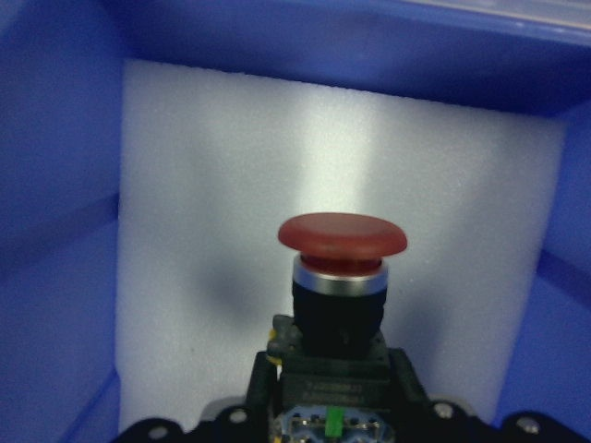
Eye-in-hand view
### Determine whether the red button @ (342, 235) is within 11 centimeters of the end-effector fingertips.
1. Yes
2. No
1

